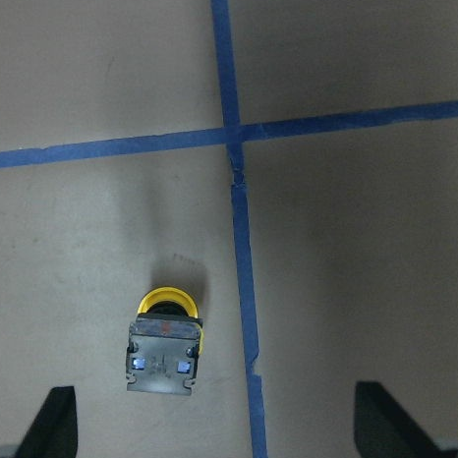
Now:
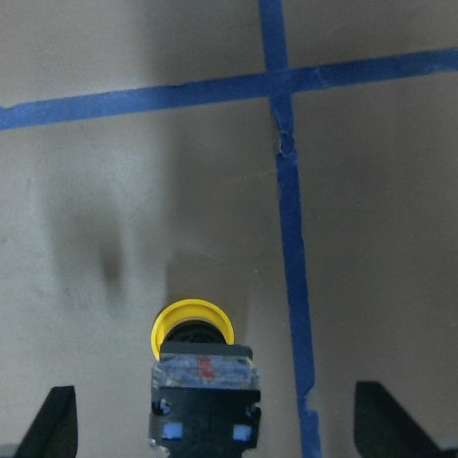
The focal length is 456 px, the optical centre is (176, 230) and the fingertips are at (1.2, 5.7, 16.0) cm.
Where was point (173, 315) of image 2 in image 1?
[153, 298]
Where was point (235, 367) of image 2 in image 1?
[185, 327]
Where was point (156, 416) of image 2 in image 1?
[129, 353]
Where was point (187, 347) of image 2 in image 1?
[156, 315]
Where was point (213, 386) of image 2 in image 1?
[166, 336]
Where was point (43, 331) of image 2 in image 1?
[60, 307]
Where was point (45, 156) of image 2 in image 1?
[67, 183]
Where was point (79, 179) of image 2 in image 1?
[90, 199]
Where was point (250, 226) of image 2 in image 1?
[211, 235]
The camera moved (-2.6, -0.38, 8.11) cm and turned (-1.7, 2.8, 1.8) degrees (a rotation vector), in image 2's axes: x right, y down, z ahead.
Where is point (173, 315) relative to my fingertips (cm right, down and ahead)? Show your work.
Match in image 1: (153, 298)
Lens distortion: small
Corrected for the turn = (153, 298) rotated by (1.7, -2.8, -1.8) degrees = (133, 285)
Shift in x = 133 - 173 = -40 px
Pixels from centre = 133 - 176 = -43 px
Depth = (focal length * move right - pixels from centre * move ahead) / shift = (456 * (-2.6) - (-43) * 8.11) / (-40) = (-1185.6 - (-348.73)) / (-40) = -836.87 / (-40) = 20.9 cm
Right of the camera = (x - centre x) * depth / focal length = (173 - 176) * 20.9 / 456 = -0.1 cm
Down from the camera = (y - centre y) * depth / focal length = (315 - 230) * 20.9 / 456 = 3.9 cm
Offset = (right, down, depth) - fingertips = (-0.1, 3.9, 20.9) - (1.2, 5.7, 16.0) = (-1.3, -1.8, 4.9) cm
Between the fingers? no
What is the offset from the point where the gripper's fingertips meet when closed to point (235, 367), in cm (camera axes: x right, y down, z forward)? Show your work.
Match in image 1: (185, 327)
Lens distortion: small
Corrected for the turn = (185, 327) rotated by (1.7, -2.8, -1.8) degrees = (166, 313)
Shift in x = 166 - 235 = -69 px
Pixels from centre = 166 - 176 = -10 px
Depth = (focal length * move right - pixels from centre * move ahead) / shift = (456 * (-2.6) - (-10) * 8.11) / (-69) = (-1185.6 - (-81.1)) / (-69) = -1104.5 / (-69) = 16.0 cm
Right of the camera = (x - centre x) * depth / focal length = (235 - 176) * 16.0 / 456 = 2.1 cm
Down from the camera = (y - centre y) * depth / focal length = (367 - 230) * 16.0 / 456 = 4.8 cm
Offset = (right, down, depth) - fingertips = (2.1, 4.8, 16.0) - (1.2, 5.7, 16.0) = (0.9, -0.9, 0.0) cm
Between the fingers? yes
